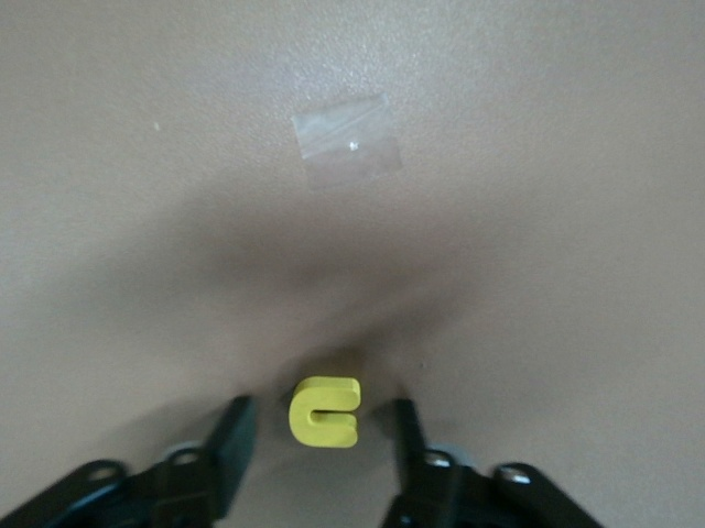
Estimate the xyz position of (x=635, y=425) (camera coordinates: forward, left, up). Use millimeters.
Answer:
(157, -104, -59)

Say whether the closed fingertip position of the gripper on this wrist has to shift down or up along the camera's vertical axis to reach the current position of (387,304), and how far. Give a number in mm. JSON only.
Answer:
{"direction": "up", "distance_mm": 47}

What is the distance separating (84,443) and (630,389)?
0.202 m

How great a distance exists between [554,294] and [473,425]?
0.184 feet

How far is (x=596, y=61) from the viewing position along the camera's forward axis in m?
0.129

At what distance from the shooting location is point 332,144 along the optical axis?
0.134 meters

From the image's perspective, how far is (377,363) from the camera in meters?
0.151

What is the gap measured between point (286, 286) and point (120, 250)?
5.6cm

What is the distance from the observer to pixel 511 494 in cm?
9.9

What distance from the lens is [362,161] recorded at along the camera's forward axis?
13.5cm

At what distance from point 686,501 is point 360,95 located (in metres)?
0.194

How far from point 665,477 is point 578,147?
131 millimetres

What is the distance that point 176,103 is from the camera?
0.430 feet

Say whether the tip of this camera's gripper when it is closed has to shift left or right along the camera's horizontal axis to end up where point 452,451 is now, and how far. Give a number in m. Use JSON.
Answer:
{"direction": "right", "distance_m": 0.047}

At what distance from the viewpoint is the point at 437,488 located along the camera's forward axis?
0.102 meters

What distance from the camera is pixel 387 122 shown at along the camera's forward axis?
13.3 centimetres

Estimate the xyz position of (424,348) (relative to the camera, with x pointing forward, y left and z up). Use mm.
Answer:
(150, -24, -29)

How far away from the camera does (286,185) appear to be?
0.449ft

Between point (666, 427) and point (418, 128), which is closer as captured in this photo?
point (418, 128)

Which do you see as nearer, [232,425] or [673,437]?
[232,425]

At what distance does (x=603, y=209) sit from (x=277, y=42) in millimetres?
116

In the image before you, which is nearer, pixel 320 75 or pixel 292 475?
pixel 320 75

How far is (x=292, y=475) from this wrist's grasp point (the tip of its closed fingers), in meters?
0.024

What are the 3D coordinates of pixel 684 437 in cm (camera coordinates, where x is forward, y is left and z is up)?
(15.8, -12.3, -6.4)

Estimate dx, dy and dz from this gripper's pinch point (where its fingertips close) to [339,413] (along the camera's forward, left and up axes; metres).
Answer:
(-0.011, -0.005, 0.007)
